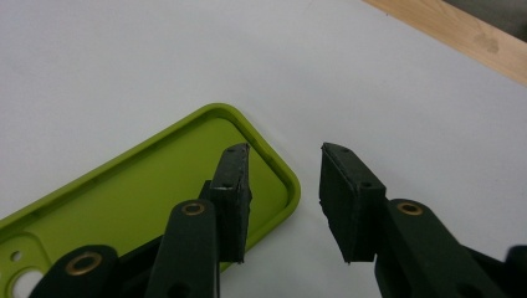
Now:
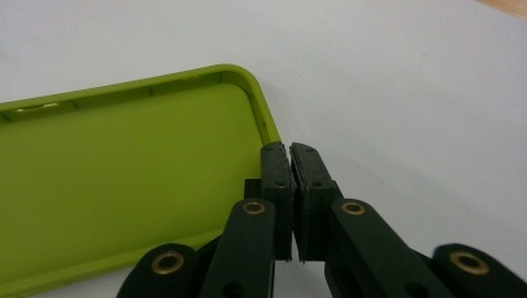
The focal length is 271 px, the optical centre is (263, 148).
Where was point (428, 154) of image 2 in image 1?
[383, 167]
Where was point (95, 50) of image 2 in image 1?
[107, 68]
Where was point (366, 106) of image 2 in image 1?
[336, 126]
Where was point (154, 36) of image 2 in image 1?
[160, 58]
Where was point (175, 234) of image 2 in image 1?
hidden
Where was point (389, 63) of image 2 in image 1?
[357, 90]
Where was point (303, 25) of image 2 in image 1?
[288, 54]
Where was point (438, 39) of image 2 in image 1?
[397, 71]
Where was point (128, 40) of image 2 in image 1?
[137, 60]
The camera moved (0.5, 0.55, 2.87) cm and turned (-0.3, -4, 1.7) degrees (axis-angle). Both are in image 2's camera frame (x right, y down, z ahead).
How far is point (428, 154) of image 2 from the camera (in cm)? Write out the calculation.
Match in image 1: (383, 167)
Lens distortion: small
Corrected for the turn = (383, 167) rotated by (0.3, 4, -1.7) degrees = (407, 162)
Disparity in x = 407 - 428 = -21 px
Pixels from centre = 407 - 263 = 144 px
Depth = (focal length * move right - pixels from centre * move ahead) / disparity = (271 * 0.5 - 144 * 2.87) / (-21) = (135.5 - 413.28) / (-21) = -277.78 / (-21) = 13.2 cm
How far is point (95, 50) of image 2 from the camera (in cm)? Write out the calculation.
Match in image 1: (107, 68)
Lens distortion: small
Corrected for the turn = (107, 68) rotated by (0.3, 4, -1.7) degrees = (129, 74)
Disparity in x = 129 - 95 = 34 px
Pixels from centre = 129 - 263 = -134 px
Depth = (focal length * move right - pixels from centre * move ahead) / disparity = (271 * 0.5 - (-134) * 2.87) / 34 = (135.5 - (-384.58)) / 34 = 520.08 / 34 = 15.3 cm
